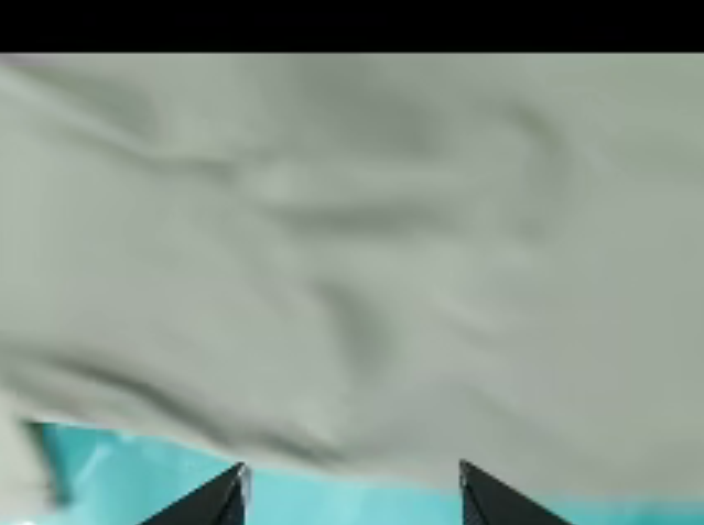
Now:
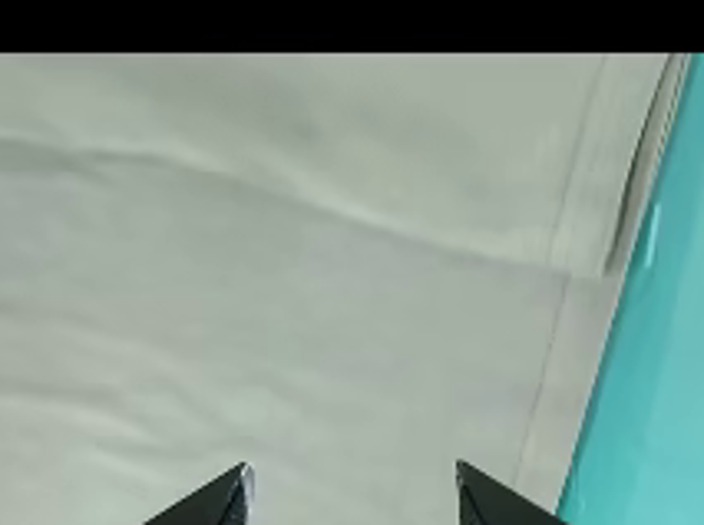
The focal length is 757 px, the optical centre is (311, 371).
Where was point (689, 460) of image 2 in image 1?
out of view
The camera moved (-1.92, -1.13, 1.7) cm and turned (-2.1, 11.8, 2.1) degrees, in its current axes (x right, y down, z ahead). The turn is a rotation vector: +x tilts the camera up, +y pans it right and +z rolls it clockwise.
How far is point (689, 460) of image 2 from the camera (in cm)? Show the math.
In image 1: out of view, so can't triangulate
Depth by eye ≈ 29.2 cm
